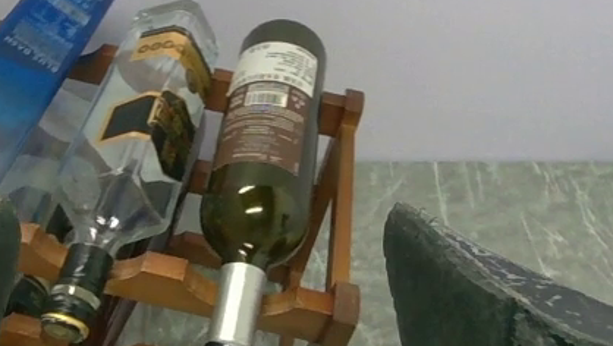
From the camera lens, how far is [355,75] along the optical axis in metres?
0.801

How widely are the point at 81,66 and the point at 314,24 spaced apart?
0.986ft

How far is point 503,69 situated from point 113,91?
1.892ft

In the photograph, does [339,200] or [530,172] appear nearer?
[339,200]

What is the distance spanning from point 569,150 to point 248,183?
28.85 inches

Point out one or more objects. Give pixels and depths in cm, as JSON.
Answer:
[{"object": "green bottle", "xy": [266, 153], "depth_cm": 42.0}, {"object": "rack", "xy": [307, 304], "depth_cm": 38.9}]

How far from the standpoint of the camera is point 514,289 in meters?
0.097

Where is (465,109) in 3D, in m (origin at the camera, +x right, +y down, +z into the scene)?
(0.212, -0.088, 0.888)

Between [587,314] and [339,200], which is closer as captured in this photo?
[587,314]

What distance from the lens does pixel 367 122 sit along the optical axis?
0.863 m

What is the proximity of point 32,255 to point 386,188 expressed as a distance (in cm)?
56.6

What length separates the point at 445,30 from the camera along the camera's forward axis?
0.784m

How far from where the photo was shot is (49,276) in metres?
0.395

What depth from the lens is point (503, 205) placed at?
90.2cm

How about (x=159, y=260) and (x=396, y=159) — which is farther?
(x=396, y=159)

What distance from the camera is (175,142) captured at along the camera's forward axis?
1.422ft

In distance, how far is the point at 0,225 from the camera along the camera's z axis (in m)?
0.131

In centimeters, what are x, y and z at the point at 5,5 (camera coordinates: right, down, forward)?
(-31.8, -17.7, 62.5)
